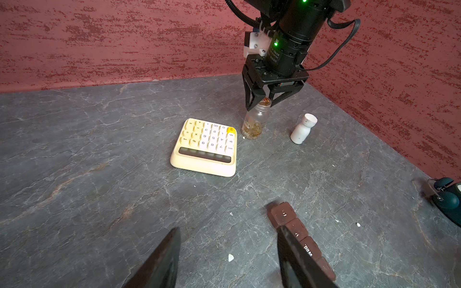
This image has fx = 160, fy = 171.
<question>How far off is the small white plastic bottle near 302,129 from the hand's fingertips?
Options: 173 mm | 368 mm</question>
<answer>368 mm</answer>
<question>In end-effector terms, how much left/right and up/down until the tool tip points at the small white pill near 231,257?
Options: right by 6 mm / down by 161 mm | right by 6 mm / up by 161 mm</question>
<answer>right by 6 mm / down by 161 mm</answer>
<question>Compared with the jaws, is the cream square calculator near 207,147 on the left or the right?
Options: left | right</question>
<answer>left</answer>
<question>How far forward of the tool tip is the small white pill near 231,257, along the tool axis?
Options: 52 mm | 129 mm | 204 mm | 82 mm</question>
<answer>82 mm</answer>
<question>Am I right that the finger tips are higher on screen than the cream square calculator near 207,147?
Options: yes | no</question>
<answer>no</answer>
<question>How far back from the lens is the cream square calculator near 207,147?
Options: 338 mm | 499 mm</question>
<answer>338 mm</answer>
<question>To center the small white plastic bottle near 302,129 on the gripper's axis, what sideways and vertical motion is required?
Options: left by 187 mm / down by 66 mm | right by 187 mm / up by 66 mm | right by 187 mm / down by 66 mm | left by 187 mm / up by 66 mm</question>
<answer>right by 187 mm / down by 66 mm</answer>
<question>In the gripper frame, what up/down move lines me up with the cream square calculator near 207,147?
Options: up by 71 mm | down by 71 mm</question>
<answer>down by 71 mm</answer>
